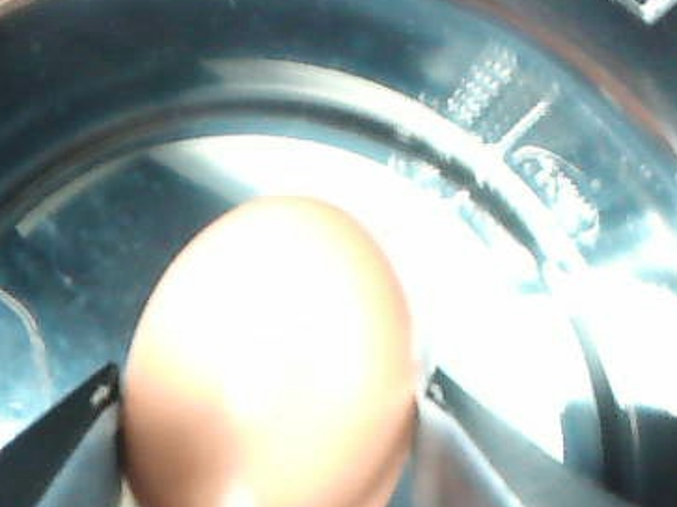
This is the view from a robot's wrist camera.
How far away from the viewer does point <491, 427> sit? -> about 0.111 m
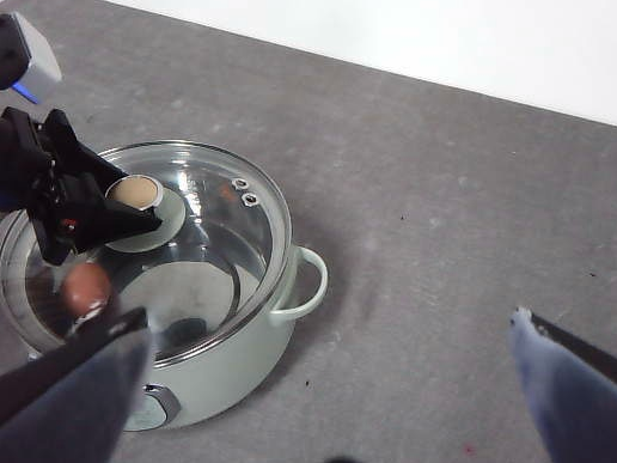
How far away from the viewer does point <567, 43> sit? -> about 0.716 m
